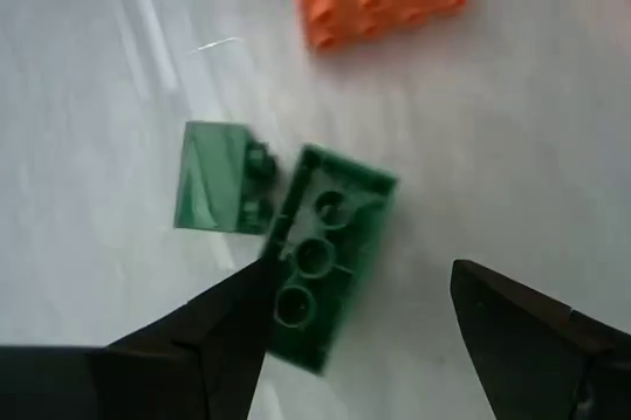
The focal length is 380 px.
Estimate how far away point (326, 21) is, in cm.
12.3
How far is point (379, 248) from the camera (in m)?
0.137
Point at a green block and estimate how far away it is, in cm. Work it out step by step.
Position in the image: (328, 224)
Endpoints: (280, 357), (354, 161)
Size in pixels = √((354 - 280)² + (357 - 161)²) = 210 px
Real size ≈ 6.4 cm
Depth = focal length · real size / size in pixels = 380 · 6.4 / 210 = 11.6 cm
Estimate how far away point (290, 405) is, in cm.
13.4
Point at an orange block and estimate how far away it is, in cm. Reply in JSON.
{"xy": [343, 22], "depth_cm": 12.6}
